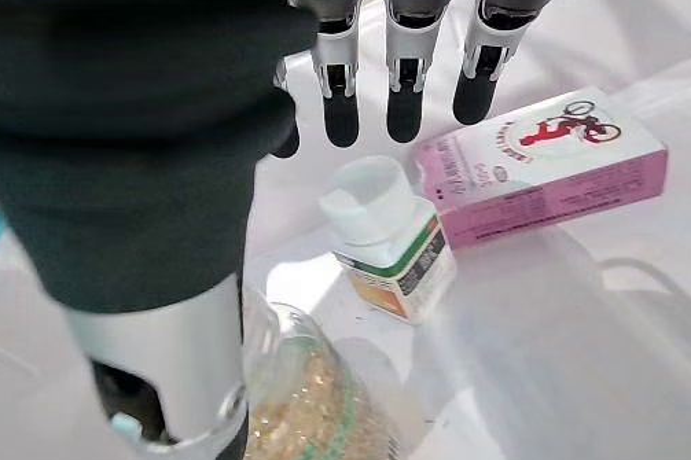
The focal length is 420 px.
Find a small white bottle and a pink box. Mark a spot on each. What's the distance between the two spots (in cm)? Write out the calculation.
Small white bottle: pixel (393, 250), depth ≈ 16.8 cm
Pink box: pixel (561, 158), depth ≈ 18.3 cm
Offset in the image plane ≈ 8.3 cm
Depth offset = 18.3 - 16.8 = 1.5 cm
Total distance = √(offset in the image plane² + depth offset²) = √(8.3² + 1.5²) = 8.4 cm
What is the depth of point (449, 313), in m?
0.185
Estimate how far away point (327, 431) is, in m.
0.113
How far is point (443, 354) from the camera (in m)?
0.174
